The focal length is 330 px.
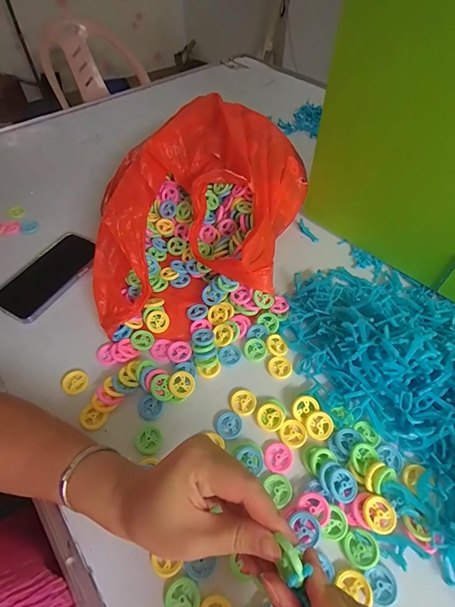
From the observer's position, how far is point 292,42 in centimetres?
156.2

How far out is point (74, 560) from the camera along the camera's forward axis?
30.0 centimetres

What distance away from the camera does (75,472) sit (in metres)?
0.27

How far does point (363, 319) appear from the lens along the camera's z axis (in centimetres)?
38.6

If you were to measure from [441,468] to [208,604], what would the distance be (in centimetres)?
25.1

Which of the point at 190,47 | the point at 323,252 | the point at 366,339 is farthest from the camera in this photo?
the point at 190,47

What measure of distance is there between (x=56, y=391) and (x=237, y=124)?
49.1 cm

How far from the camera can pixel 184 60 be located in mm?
2299

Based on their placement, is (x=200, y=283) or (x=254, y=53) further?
(x=254, y=53)

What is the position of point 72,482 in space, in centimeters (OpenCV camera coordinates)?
(-12.4, 14.3, 26.4)

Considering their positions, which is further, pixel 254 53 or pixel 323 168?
pixel 254 53

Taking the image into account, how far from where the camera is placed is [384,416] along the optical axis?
36.5 cm

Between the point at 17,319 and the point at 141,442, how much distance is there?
0.26m

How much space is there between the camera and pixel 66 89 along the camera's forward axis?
172.4 centimetres

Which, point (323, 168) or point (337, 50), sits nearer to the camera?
point (337, 50)

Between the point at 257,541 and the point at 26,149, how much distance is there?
3.258 ft

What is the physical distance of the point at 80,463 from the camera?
0.897ft

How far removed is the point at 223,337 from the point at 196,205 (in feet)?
0.66

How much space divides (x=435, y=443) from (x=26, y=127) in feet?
3.42

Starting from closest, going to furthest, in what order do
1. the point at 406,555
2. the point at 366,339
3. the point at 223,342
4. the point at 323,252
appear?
1. the point at 406,555
2. the point at 366,339
3. the point at 223,342
4. the point at 323,252

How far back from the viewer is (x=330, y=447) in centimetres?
35.1

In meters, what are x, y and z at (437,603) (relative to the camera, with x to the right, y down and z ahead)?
(0.176, 0.252, 0.278)

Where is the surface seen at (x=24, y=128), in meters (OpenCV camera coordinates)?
(-0.502, -0.431, 0.818)
